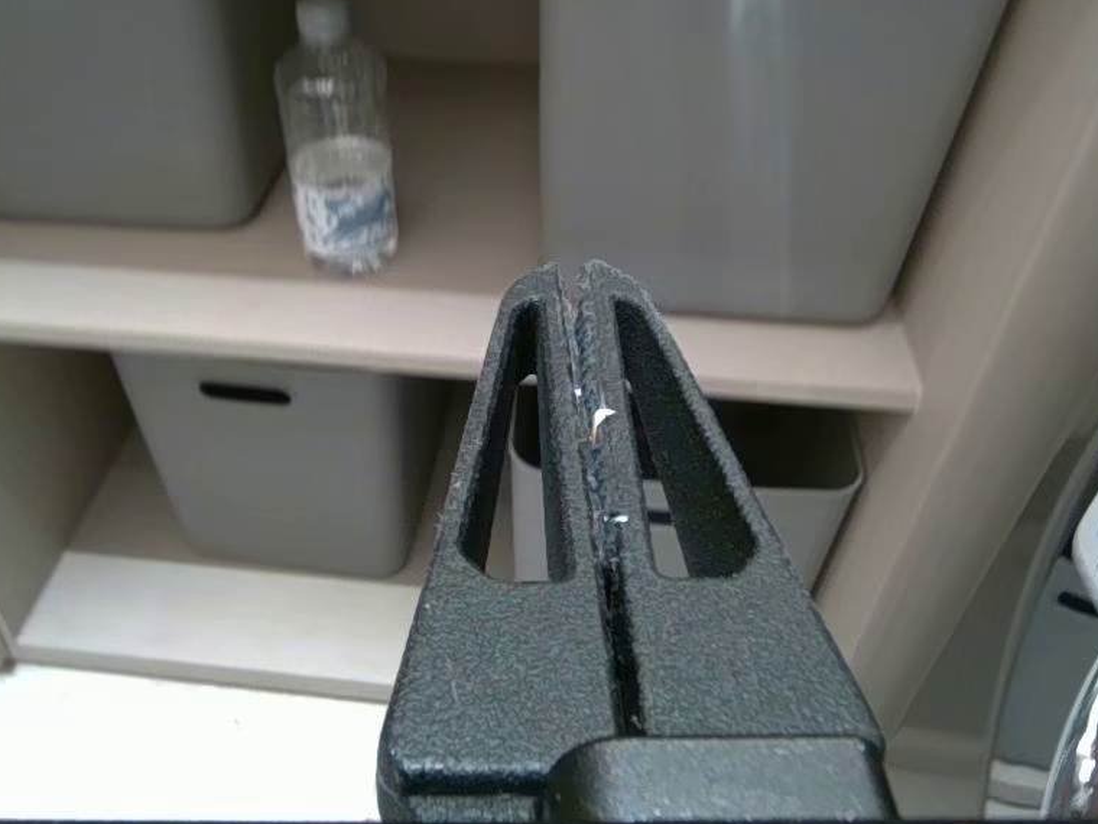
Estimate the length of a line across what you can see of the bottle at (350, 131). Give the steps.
Physical span ≈ 6.6 cm
Edges: (285, 137), (386, 129)
Span in pixels = √((386 − 285)² + (137 − 129)²) = 101 px
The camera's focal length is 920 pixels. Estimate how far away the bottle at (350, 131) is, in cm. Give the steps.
Distance = focal length × physical span ÷ span in pixels = 920 × 6.6 ÷ 101 = 60.1 cm
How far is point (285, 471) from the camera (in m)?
0.835
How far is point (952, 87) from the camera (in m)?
0.492
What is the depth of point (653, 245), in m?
0.585
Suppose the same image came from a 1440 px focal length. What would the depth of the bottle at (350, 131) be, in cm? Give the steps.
Distance = focal length × physical span ÷ span in pixels = 1440 × 6.6 ÷ 101 = 94.1 cm
